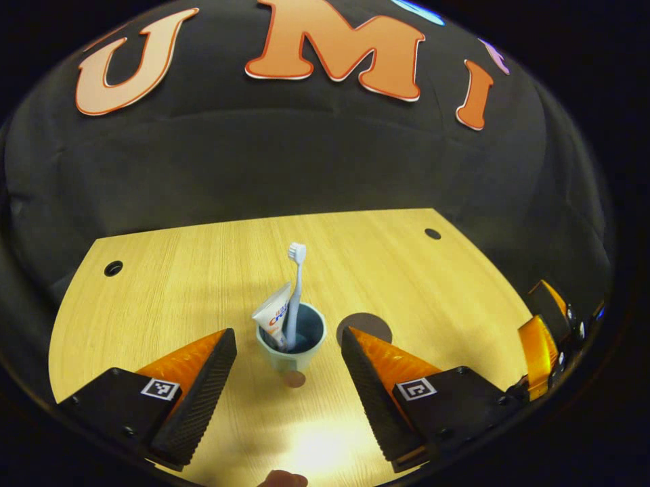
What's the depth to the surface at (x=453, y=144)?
521 millimeters
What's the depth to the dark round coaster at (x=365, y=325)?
341 millimeters
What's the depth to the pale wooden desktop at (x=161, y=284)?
349 millimeters
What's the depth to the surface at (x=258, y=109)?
338 millimeters
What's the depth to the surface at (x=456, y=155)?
560 millimeters
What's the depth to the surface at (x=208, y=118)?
314 millimeters
